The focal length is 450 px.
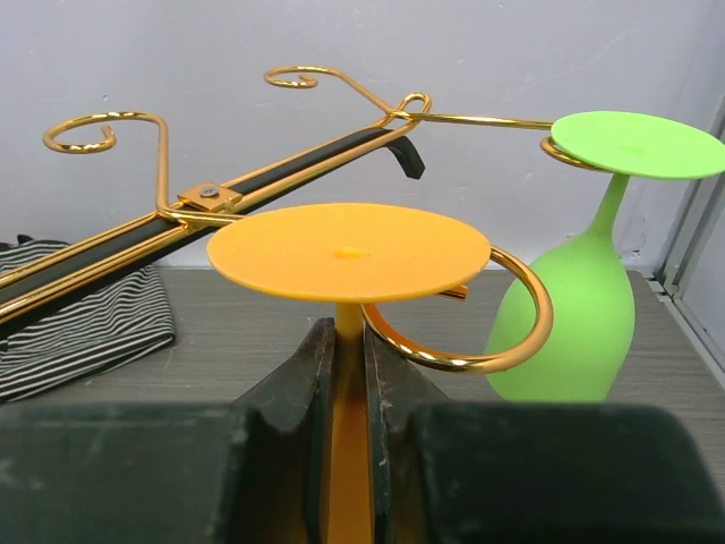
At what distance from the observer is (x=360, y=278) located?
10.7 cm

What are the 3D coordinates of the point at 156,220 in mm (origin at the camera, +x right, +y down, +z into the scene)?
(-74, -21, 164)

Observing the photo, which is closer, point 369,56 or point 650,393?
point 650,393

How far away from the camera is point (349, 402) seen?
0.118m

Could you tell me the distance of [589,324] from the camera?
23.1 cm

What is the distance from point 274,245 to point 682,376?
0.467m

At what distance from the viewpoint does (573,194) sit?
54.4 cm

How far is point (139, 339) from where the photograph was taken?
1.617ft

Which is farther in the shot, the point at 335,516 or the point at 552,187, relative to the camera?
the point at 552,187

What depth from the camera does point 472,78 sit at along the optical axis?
0.479 meters

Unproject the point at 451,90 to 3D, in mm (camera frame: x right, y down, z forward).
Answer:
(105, -206, 489)

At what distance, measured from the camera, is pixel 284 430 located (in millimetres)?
43

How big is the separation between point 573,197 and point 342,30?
33.6 centimetres

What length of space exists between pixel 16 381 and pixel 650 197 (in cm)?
73.7

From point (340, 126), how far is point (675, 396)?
0.443m

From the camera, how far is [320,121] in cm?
52.5

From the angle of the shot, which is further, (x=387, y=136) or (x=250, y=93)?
(x=250, y=93)
